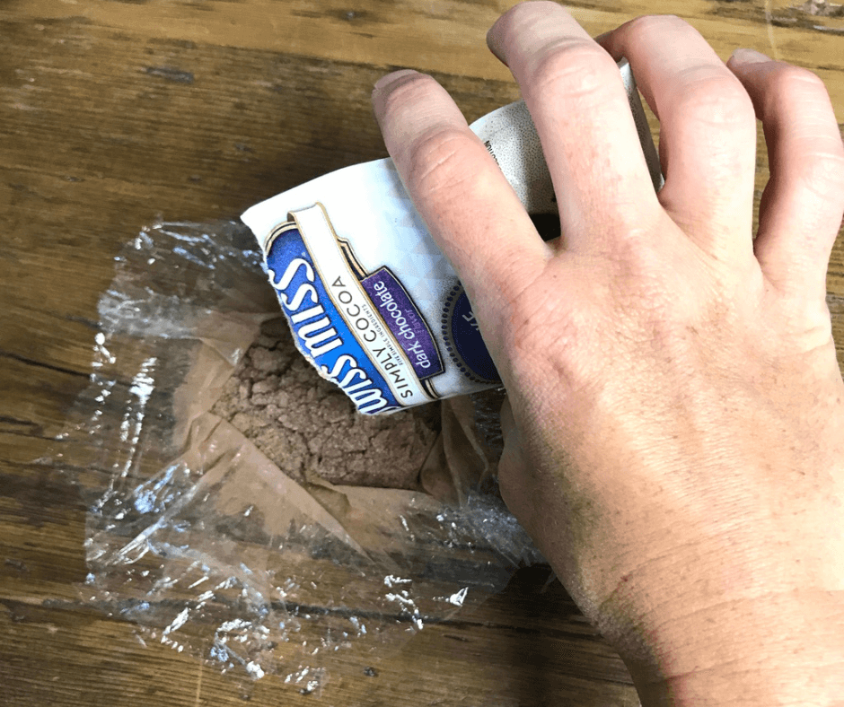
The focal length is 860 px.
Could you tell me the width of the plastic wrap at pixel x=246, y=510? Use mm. 141 mm
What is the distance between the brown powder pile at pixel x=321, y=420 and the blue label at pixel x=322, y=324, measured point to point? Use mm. 45 mm
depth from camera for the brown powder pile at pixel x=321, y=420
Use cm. 28.1 cm
